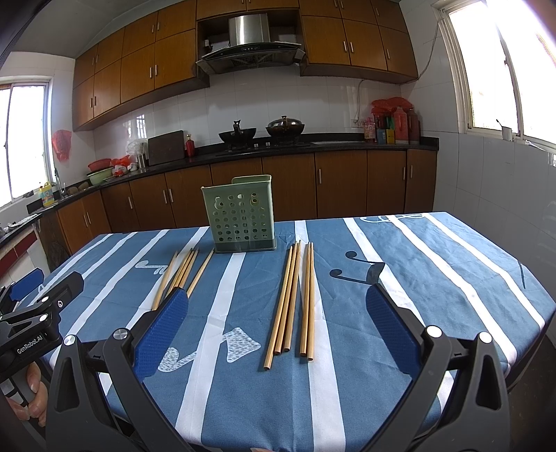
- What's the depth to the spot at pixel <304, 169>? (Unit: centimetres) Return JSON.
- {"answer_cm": 146.3}
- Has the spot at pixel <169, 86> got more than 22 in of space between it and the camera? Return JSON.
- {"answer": true}
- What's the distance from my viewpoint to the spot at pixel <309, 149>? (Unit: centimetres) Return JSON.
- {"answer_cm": 140.8}
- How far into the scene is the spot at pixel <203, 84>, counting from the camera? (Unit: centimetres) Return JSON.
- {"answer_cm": 153.2}
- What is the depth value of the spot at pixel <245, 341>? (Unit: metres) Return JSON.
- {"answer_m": 0.226}
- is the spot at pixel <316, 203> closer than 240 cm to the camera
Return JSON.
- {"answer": true}
